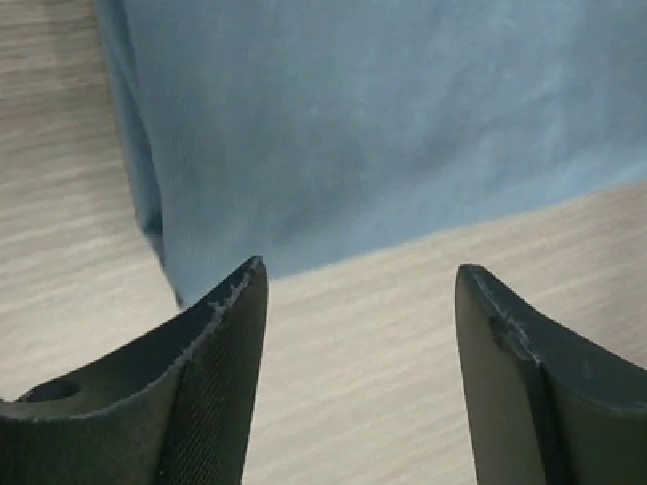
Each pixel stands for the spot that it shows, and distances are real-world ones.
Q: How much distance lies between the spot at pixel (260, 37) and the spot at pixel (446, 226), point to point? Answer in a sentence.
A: Going straight from the spot at pixel (260, 37) to the spot at pixel (446, 226) covers 10.3cm.
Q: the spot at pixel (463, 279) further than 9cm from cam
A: Yes.
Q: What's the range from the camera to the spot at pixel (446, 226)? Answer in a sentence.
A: The distance between the lens and the spot at pixel (446, 226) is 24.3cm.
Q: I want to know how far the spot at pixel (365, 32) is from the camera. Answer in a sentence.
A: From the viewpoint of this photo, the spot at pixel (365, 32) is 19.9cm away.
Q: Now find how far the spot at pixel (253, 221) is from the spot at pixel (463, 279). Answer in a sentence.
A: The spot at pixel (463, 279) and the spot at pixel (253, 221) sit about 8.9cm from each other.
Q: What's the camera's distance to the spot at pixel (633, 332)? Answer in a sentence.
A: The range from the camera to the spot at pixel (633, 332) is 34.2cm.
